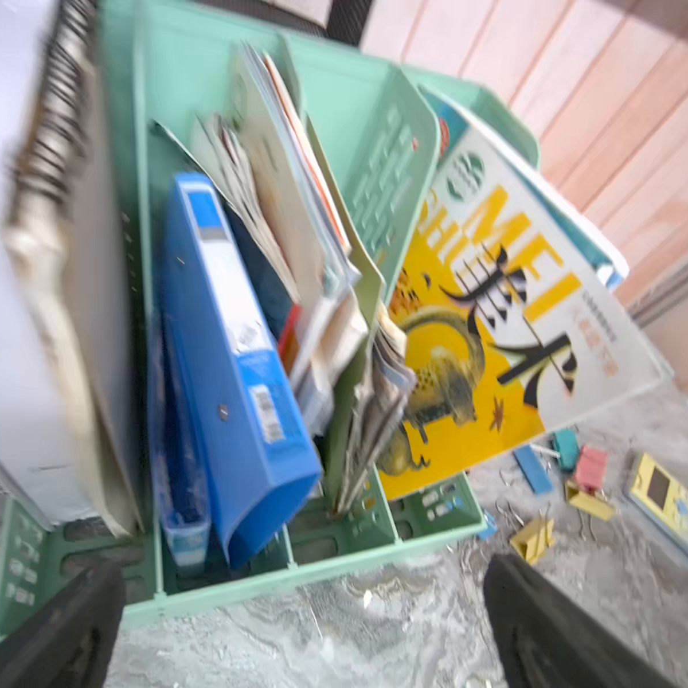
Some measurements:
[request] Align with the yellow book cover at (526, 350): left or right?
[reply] right
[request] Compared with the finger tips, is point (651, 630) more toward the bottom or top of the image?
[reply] bottom
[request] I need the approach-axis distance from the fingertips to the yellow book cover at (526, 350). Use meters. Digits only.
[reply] 0.159
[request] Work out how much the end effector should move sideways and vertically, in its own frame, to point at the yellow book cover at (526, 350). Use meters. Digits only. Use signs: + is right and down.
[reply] (0.143, 0.022)
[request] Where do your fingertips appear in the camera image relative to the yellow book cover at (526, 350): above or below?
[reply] below
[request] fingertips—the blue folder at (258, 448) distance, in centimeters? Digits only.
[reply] 4.6
